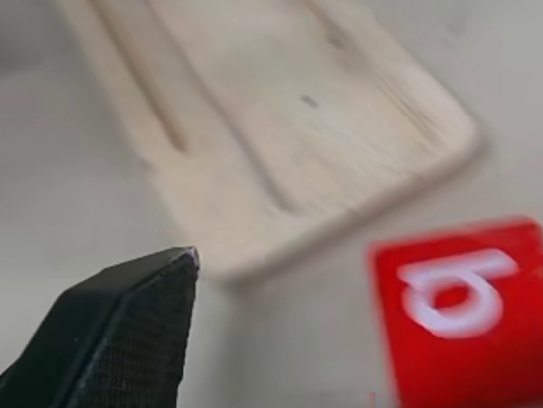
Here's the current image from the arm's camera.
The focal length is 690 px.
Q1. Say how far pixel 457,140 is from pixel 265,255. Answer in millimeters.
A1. ~44 millimeters

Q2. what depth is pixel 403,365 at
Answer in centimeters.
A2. ~10.6 centimeters

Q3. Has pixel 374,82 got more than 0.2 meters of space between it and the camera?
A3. no

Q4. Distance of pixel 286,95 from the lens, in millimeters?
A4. ~146 millimeters

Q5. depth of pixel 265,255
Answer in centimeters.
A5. ~12.5 centimeters

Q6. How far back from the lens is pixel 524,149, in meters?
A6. ~0.126 meters

